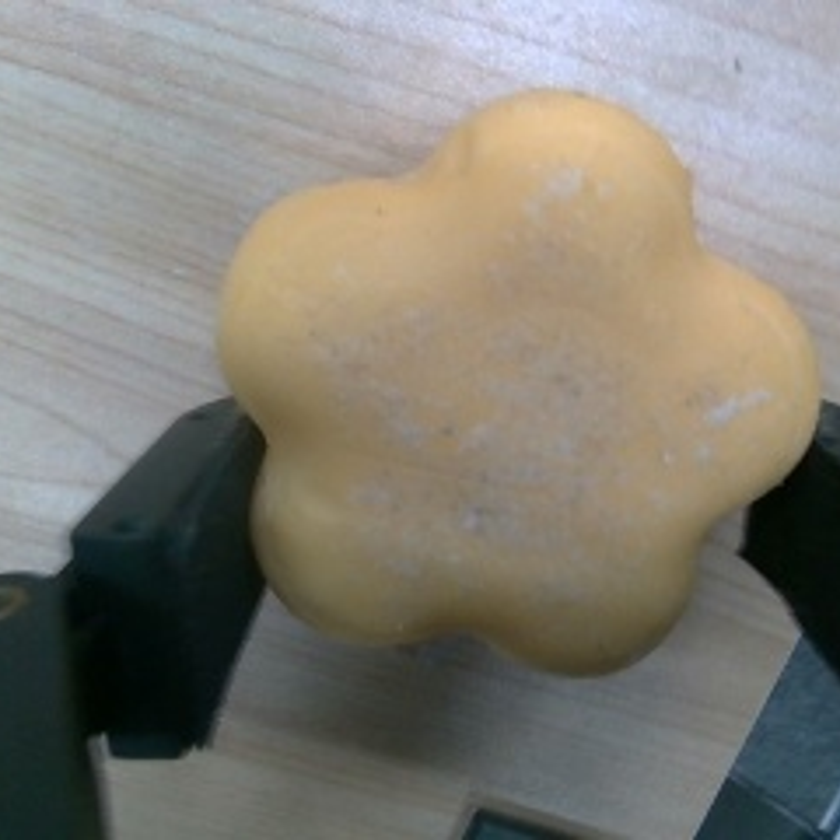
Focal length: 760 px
I'm curious how wide the orange flower-shaped soap is.
A. 39 mm B. 27 mm C. 55 mm
C.
What distance is the orange flower-shaped soap from the camera at?
A. 41 mm B. 69 mm C. 24 mm D. 117 mm
B.
